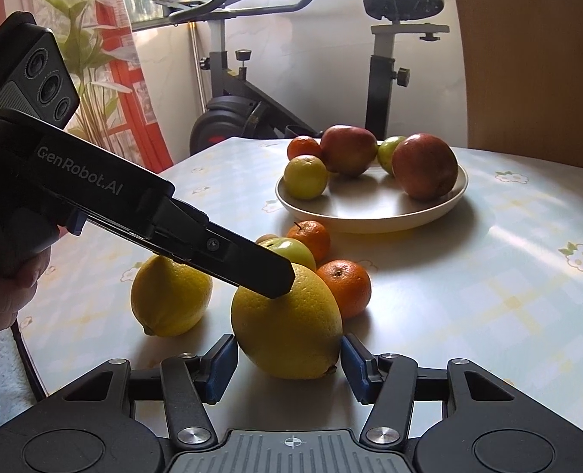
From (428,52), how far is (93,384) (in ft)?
3.812

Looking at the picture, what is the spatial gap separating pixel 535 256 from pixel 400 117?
98.6 cm

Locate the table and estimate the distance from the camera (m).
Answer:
(497, 310), 0.173 m

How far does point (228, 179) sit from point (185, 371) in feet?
1.356

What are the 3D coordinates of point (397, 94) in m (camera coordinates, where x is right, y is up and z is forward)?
(0.371, 0.507, 1.021)

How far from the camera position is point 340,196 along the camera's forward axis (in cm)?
33.9

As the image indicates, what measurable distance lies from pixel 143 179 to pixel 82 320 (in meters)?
0.235

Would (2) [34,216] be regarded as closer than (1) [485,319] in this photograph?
Yes

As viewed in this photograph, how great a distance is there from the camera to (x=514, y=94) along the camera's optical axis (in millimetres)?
371

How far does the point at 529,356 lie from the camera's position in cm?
13.8

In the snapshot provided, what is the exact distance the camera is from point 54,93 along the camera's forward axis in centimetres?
13.5

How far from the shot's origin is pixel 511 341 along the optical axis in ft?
0.494

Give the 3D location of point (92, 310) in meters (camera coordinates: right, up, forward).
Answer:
(-0.192, -0.067, 0.262)

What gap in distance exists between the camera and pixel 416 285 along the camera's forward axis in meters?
0.211

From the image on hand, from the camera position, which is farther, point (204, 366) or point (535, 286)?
point (535, 286)

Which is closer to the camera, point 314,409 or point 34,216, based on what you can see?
point 34,216

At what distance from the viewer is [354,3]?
90.7cm

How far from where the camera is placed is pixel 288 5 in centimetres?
95.8
